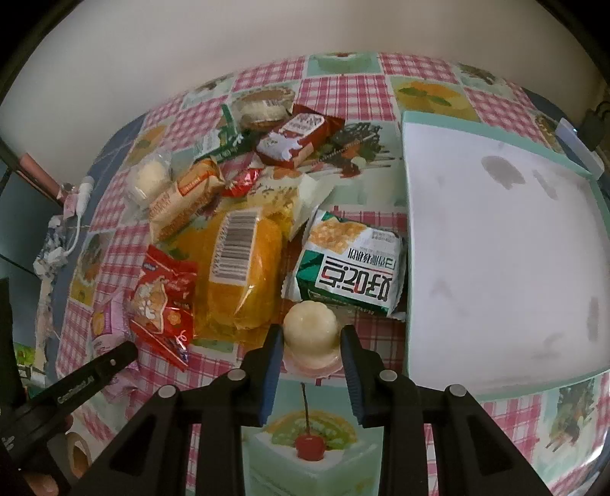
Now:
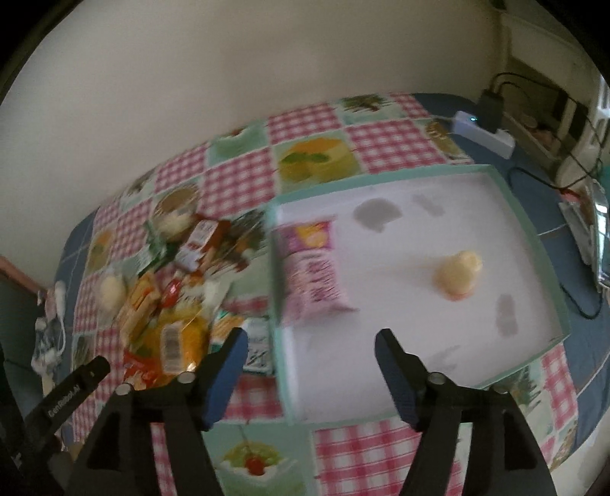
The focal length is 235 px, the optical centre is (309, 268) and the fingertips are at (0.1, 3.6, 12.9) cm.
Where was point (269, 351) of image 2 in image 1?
[400, 278]
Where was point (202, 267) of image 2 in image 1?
[294, 161]
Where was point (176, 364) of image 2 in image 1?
[239, 268]
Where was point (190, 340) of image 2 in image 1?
[268, 238]
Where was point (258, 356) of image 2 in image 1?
[378, 283]
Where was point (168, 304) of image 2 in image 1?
[236, 193]
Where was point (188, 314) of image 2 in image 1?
[269, 205]
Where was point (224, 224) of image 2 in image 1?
[332, 124]
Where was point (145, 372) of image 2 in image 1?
[172, 281]
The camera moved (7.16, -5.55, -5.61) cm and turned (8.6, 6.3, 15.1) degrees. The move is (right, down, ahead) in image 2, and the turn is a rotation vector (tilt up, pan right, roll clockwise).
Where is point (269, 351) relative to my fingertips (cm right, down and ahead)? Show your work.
In image 1: (400, 278)
Lens distortion: small
Without the rotation = (400, 278) rotated by (-8.6, -6.3, -15.1) degrees = (376, 292)
Disparity in x = 376 - 269 = 107 px
Pixels from centre = 376 - 309 = 67 px
Depth = (focal length * move right - pixels from centre * move ahead) / disparity = (235 * 7.16 - 67 * (-5.61)) / 107 = (1682.6 - (-375.87)) / 107 = 2058.47 / 107 = 19.2 cm
Right of the camera: about -3.4 cm
Down from the camera: about 7.2 cm
Offset = (right, down, depth) - fingertips = (-3.4, 7.2, 19.2) - (0.1, 3.6, 12.9) = (-3.5, 3.6, 6.3) cm
Is that point where the fingertips would close? no
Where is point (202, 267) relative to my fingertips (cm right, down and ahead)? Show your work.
In image 1: (294, 161)
Lens distortion: too large to triangulate
Depth: about 26.0 cm
Right of the camera: about -12.8 cm
Down from the camera: about -0.2 cm
Offset = (right, down, depth) - fingertips = (-12.8, -0.2, 26.0) - (0.1, 3.6, 12.9) = (-12.9, -3.8, 13.1) cm
Is that point where the fingertips would close? no
